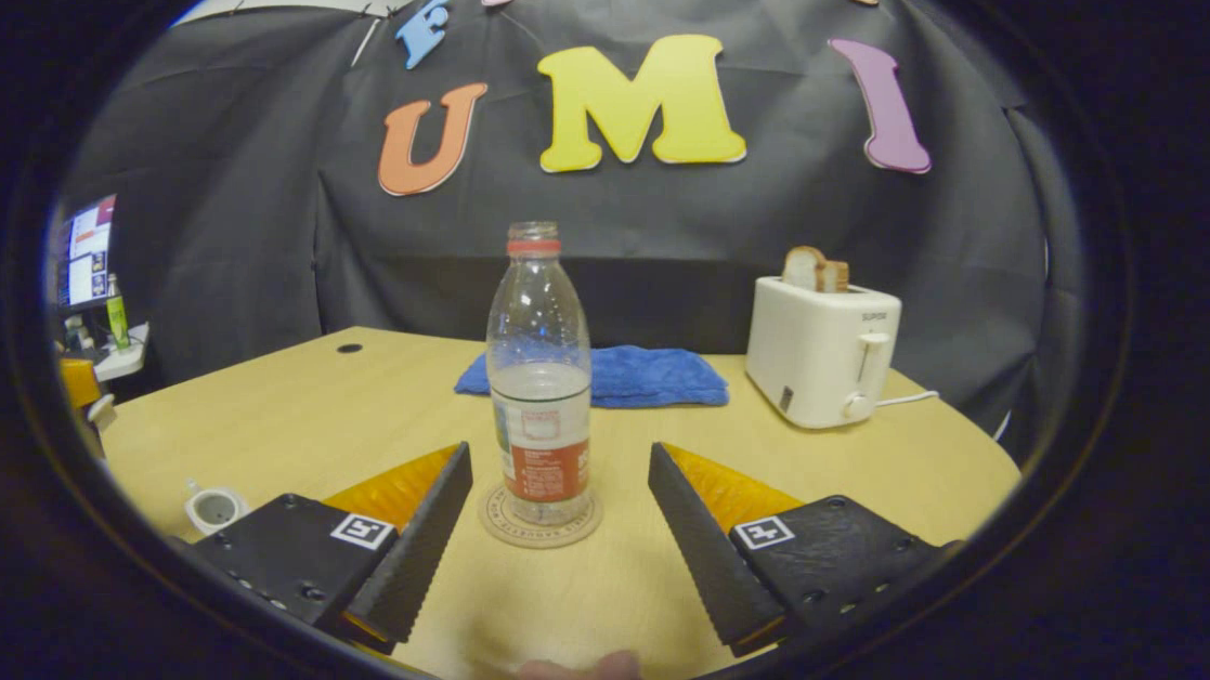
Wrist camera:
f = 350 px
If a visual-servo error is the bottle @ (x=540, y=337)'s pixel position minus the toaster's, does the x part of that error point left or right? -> left
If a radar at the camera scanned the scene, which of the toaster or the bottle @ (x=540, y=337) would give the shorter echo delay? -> the bottle
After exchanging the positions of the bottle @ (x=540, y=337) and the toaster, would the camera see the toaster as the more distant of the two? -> no
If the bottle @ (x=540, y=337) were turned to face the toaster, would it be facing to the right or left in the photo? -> right
